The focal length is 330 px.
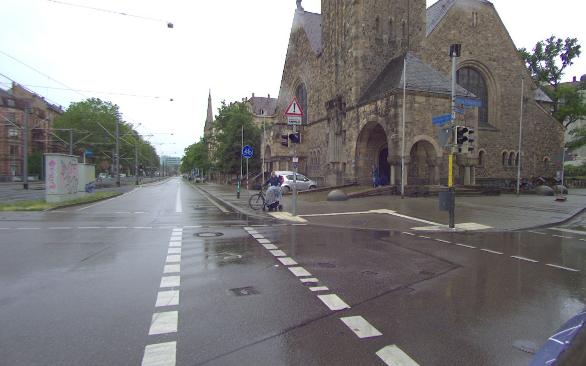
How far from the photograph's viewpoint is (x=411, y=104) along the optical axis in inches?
858

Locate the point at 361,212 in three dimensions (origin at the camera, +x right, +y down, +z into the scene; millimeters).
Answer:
(2850, 1187, 13813)

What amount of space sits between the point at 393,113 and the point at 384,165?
7544mm

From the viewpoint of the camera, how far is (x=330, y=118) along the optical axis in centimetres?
3082

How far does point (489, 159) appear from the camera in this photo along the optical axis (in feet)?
110

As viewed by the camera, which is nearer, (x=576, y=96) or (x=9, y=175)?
(x=576, y=96)

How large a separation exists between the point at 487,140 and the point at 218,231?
33.0m

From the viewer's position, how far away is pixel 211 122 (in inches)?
2186

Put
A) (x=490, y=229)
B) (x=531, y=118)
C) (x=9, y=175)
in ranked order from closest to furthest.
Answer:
(x=490, y=229)
(x=531, y=118)
(x=9, y=175)

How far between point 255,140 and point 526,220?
42.2 m

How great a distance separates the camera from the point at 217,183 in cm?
5823

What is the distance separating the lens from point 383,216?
12.7m

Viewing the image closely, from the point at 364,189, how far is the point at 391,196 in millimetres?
3667

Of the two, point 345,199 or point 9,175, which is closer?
point 345,199

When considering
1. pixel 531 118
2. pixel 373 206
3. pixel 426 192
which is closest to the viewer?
pixel 373 206

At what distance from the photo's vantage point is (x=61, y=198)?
14511 mm

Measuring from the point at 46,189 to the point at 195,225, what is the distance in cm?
853

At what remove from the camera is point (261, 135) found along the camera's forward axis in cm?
4150

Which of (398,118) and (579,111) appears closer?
(398,118)

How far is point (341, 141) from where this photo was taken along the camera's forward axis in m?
29.0

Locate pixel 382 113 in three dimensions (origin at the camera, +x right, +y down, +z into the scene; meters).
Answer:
(6.27, -4.69, 23.09)

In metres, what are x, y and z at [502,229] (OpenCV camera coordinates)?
(6.57, 1.41, 10.46)

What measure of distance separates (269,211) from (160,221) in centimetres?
485
